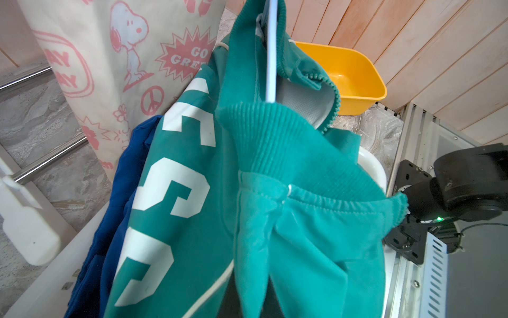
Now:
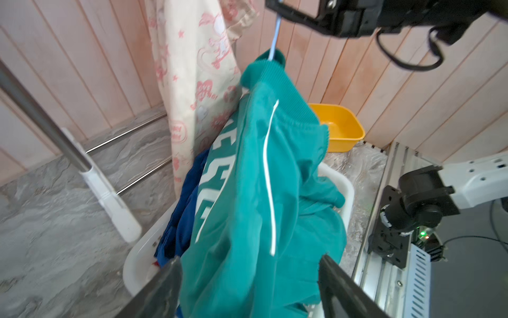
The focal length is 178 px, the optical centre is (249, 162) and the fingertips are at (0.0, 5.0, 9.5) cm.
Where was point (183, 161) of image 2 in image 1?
[104, 134]
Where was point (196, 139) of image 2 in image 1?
[128, 89]
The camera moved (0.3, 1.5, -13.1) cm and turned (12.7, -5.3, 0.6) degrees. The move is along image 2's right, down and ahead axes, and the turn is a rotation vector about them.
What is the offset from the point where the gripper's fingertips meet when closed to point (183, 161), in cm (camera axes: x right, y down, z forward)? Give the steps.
Match in image 1: (104, 134)
Lens distortion: small
Without the rotation = (104, 134) rotated by (-12.7, 5.3, -0.6) degrees = (131, 176)
Disparity in x = 131 - 183 = -52 px
Pixels from centre = 131 - 249 = -118 px
Depth = (focal length * move right - pixels from centre * move ahead) / disparity = (178 * 0.3 - (-118) * (-13.1)) / (-52) = (53.4 - 1545.8) / (-52) = -1492.4 / (-52) = 28.7 cm
Right of the camera = (x - centre x) * depth / focal length = (183 - 249) * 28.7 / 178 = -10.6 cm
Down from the camera = (y - centre y) * depth / focal length = (161 - 162) * 28.7 / 178 = -0.2 cm
Offset = (right, down, depth) - fingertips = (-10.6, -0.2, 28.7) - (0.0, 5.0, 9.5) = (-10.6, -5.2, 19.2) cm
Would the fingertips close on that exact spot? no
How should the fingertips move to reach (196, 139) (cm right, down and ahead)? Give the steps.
Match in image 1: (128, 89)
Lens distortion: small
Without the rotation = (128, 89) rotated by (-12.7, 5.3, -0.6) degrees = (156, 136)
Disparity in x = 156 - 196 = -40 px
Pixels from centre = 156 - 249 = -93 px
Depth = (focal length * move right - pixels from centre * move ahead) / disparity = (178 * 0.3 - (-93) * (-13.1)) / (-40) = (53.4 - 1218.3) / (-40) = -1164.9 / (-40) = 29.1 cm
Right of the camera ~ -8.6 cm
Down from the camera ~ -3.6 cm
Offset = (right, down, depth) - fingertips = (-8.6, -3.6, 29.1) - (0.0, 5.0, 9.5) = (-8.6, -8.6, 19.6) cm
Would the fingertips close on that exact spot? no
